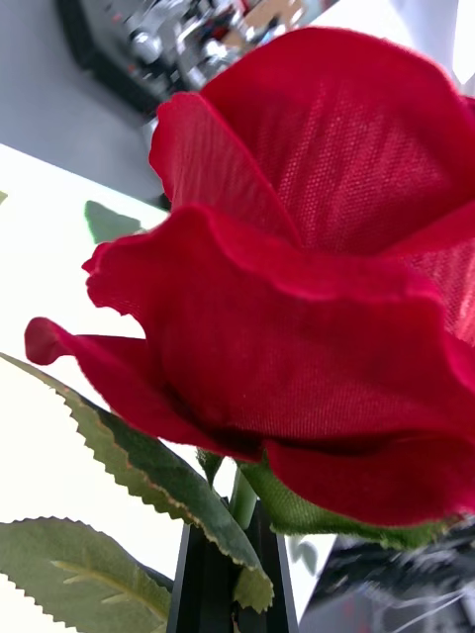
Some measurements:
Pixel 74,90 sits 2.18 metres from the camera.
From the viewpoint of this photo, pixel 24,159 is 0.49 metres away.
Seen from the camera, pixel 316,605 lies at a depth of 1.01 metres.
